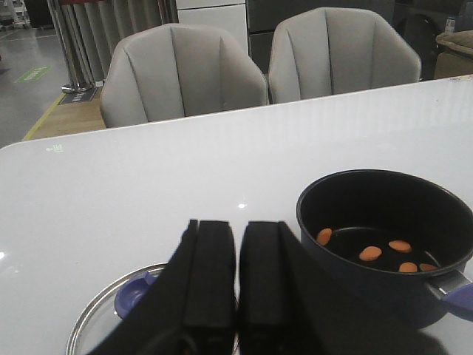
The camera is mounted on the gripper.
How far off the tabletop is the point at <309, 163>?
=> approximately 0.0 centimeters
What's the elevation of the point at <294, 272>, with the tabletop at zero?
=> approximately 26.5 centimeters
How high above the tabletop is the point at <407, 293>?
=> approximately 7.1 centimeters
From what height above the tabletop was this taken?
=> approximately 32.7 centimeters
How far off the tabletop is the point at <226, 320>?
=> approximately 26.5 centimeters
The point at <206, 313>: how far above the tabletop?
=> approximately 26.6 centimeters
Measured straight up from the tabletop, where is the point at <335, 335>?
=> approximately 27.1 centimeters
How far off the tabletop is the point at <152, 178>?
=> approximately 0.0 centimeters
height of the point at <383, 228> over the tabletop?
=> approximately 1.7 centimeters
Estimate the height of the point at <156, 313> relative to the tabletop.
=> approximately 27.0 centimeters
